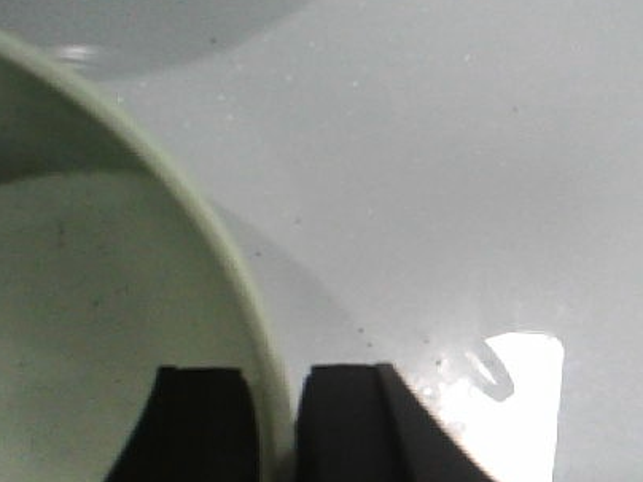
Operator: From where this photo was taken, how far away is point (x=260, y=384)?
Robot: The camera is 0.129 m from point (x=260, y=384).
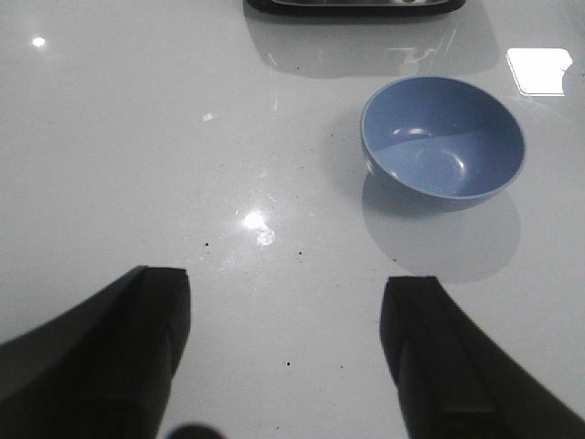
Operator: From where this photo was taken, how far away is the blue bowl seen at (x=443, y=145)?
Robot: The camera is 0.427 m from the blue bowl seen at (x=443, y=145).
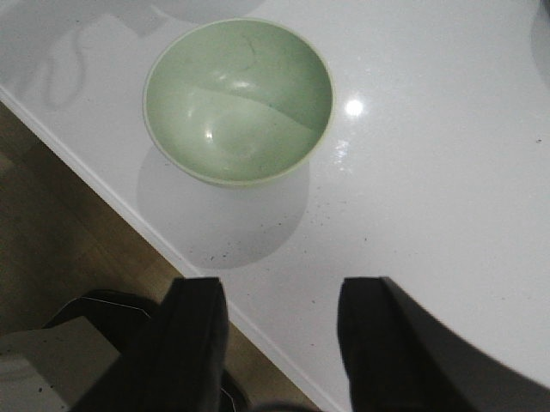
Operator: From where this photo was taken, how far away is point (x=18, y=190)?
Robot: The camera is 1.071 m from point (x=18, y=190).
